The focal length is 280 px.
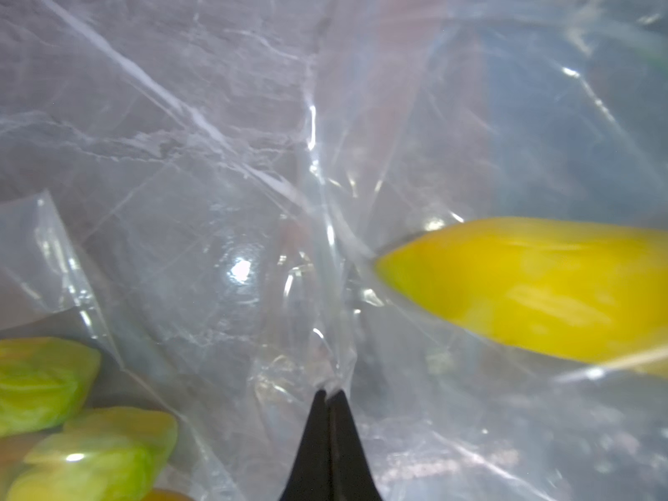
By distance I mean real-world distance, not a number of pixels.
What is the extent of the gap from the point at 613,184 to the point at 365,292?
3.93 inches

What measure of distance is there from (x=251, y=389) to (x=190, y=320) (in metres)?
0.038

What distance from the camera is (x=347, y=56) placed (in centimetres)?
11.2

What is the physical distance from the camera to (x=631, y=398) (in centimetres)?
10.4

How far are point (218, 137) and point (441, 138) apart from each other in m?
0.091

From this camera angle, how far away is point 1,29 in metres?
0.126

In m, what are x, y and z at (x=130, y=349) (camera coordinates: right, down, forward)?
(-0.088, 0.040, 0.122)

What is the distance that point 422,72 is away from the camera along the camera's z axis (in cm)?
11.0

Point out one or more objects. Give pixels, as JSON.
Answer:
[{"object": "yellow banana", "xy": [568, 285]}]

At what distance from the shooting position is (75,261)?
12.4cm

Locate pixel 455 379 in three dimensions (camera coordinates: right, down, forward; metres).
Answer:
(0.047, 0.047, 0.110)

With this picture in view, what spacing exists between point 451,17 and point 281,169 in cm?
8.7

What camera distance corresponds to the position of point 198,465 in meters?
0.120

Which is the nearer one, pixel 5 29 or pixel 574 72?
pixel 574 72

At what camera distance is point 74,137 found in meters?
0.123

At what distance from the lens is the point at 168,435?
0.110 metres
